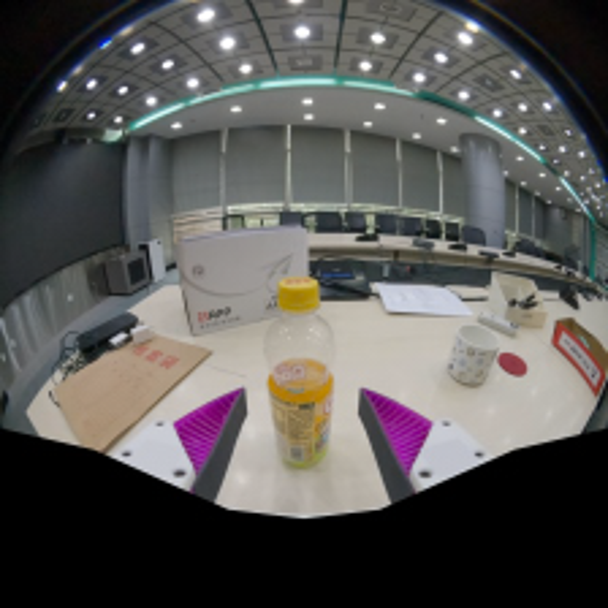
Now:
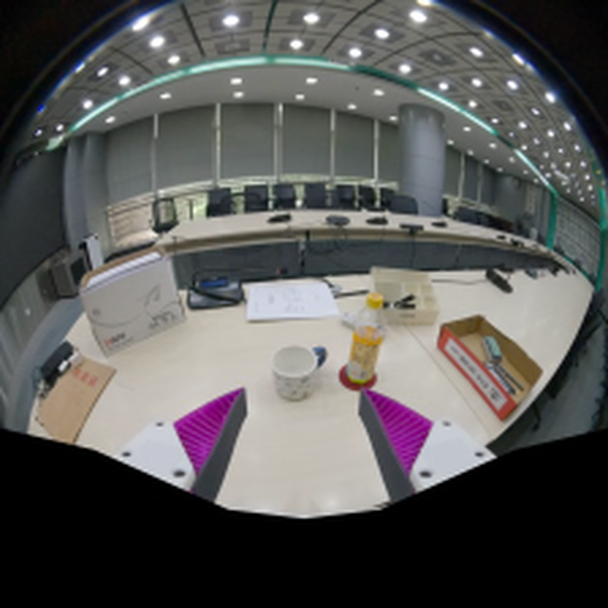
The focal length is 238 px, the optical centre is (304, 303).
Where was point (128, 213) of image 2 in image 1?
[195, 225]
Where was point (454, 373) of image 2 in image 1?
[567, 362]
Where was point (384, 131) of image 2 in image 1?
[446, 163]
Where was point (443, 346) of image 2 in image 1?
[557, 340]
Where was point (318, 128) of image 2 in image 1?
[385, 158]
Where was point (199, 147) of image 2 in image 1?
[270, 168]
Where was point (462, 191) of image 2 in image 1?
[518, 226]
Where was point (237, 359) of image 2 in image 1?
[394, 347]
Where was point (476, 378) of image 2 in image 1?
[581, 363]
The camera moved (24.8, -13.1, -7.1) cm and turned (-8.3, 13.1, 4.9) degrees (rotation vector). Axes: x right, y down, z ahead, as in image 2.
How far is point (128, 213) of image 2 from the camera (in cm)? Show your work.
Match in image 1: (195, 225)
Lens distortion: too large to triangulate
Depth by eye ≈ 378.5 cm
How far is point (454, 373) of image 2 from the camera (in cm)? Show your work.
Match in image 1: (567, 362)
Lens distortion: too large to triangulate
Depth by eye ≈ 51.1 cm
